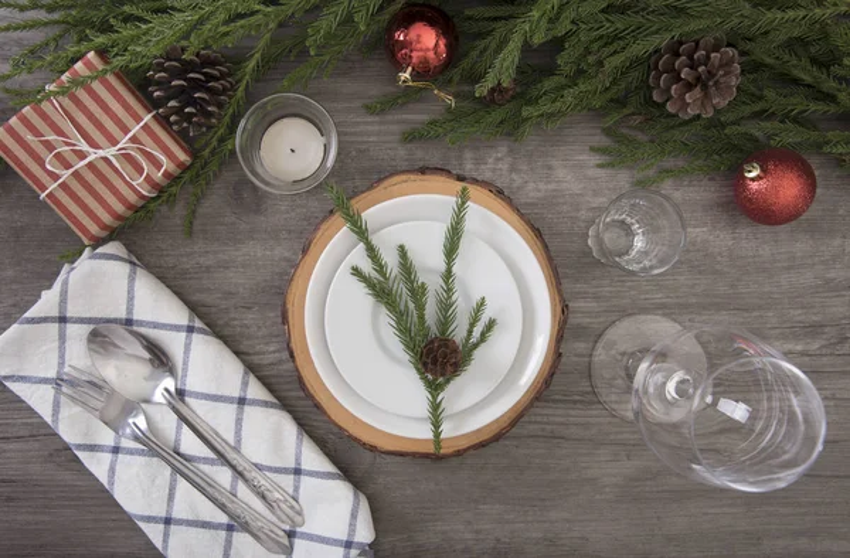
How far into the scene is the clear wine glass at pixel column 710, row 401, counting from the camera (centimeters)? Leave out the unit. 54.6
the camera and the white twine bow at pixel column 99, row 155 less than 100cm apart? Yes
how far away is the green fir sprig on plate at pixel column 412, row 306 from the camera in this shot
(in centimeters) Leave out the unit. 60.2
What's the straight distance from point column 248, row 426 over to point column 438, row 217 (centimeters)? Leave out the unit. 20.7
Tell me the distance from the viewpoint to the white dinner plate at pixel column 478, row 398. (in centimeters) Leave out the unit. 58.9
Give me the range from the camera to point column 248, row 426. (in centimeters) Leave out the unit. 62.1
